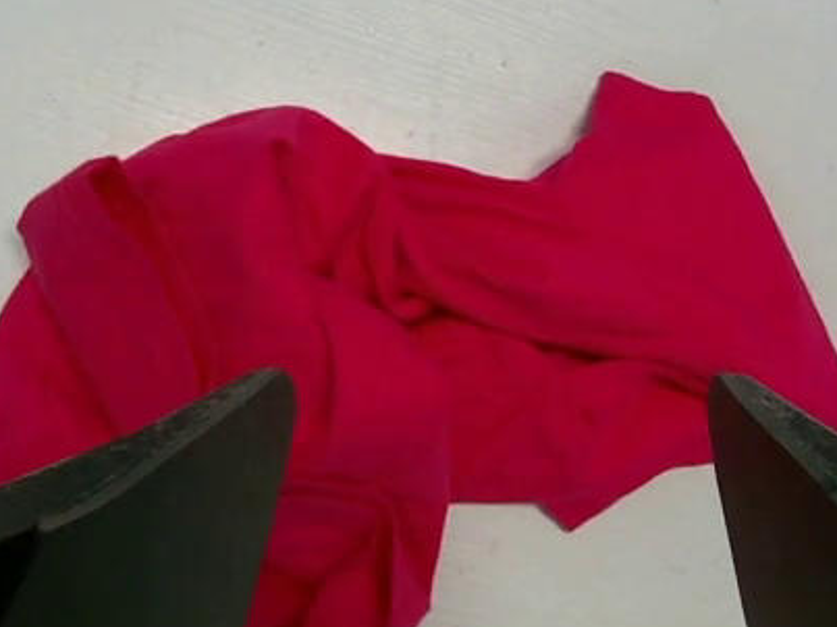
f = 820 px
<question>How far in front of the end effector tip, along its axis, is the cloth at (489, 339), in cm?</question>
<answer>Still 13.5 cm.</answer>
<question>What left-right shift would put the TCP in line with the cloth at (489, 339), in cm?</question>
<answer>Best guess: 1.2 cm left.</answer>
